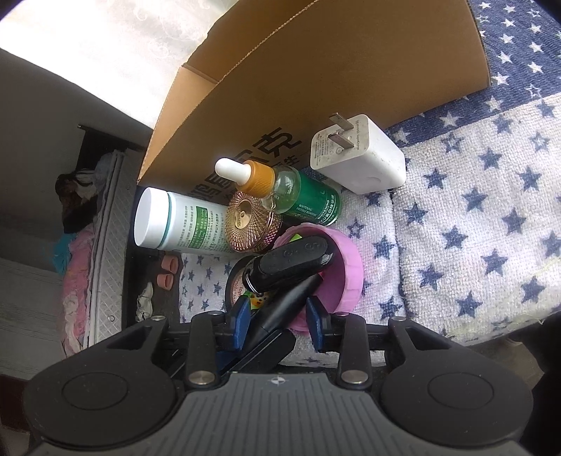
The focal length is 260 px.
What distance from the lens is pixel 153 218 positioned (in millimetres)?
180

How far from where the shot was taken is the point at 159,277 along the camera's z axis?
156.4 cm

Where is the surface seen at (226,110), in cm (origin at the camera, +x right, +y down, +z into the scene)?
(-3.3, -8.2, 15.0)

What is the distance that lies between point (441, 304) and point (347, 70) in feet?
0.444

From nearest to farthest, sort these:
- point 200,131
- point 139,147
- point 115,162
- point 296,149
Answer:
point 200,131
point 296,149
point 115,162
point 139,147

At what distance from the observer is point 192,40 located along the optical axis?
478mm

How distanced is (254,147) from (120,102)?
346mm

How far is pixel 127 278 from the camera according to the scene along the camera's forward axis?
1.589 m

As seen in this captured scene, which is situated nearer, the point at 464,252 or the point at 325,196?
the point at 464,252

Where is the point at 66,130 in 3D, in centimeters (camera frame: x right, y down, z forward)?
(-179.6, -92.2, 152.3)

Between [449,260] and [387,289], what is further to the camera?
[387,289]

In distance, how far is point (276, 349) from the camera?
12.7 cm

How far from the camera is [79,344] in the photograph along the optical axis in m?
1.394

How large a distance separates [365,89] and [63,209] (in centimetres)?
296.0

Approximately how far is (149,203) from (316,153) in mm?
129

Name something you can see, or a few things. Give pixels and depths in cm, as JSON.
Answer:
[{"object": "white charger", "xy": [358, 158], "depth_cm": 12.3}, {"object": "tube", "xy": [291, 298], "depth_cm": 13.5}, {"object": "pink lid", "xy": [347, 277], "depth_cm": 14.1}, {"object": "black key fob", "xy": [291, 261], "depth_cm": 13.4}]

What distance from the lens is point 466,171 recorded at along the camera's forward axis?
11.7 cm

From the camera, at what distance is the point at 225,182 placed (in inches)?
9.40
